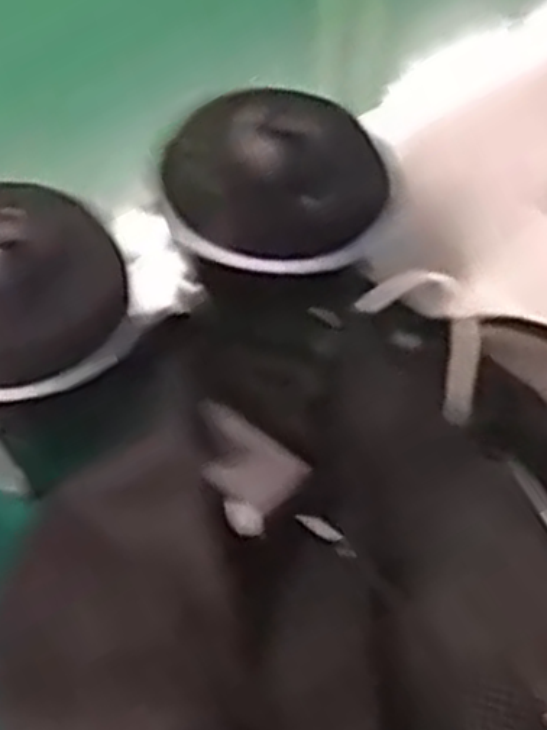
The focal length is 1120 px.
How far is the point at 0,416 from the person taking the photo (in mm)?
531

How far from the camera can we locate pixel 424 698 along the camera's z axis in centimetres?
47.3

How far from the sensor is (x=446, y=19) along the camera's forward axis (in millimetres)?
1340

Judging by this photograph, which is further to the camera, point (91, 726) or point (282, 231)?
point (282, 231)

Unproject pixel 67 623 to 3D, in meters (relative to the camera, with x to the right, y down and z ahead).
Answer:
(-0.083, 0.103, 0.444)

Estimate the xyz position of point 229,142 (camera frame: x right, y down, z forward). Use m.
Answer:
(-0.024, -0.117, 0.591)

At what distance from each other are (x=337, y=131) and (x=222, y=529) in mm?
230

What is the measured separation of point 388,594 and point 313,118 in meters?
0.258

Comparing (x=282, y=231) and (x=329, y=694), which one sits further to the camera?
(x=282, y=231)

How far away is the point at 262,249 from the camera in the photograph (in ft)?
1.919

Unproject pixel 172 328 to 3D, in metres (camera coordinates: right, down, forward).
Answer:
(-0.059, -0.021, 0.644)

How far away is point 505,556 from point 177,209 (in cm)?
24.2

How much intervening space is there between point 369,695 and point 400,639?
0.028 metres

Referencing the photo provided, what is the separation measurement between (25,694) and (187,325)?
26.2 centimetres

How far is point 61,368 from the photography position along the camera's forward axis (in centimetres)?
53.1

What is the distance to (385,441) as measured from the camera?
55.7 cm

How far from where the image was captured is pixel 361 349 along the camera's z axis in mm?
588

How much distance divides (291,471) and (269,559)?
0.136 ft

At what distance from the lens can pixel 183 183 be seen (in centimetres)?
59.3

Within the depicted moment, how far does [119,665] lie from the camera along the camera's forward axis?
17.25 inches
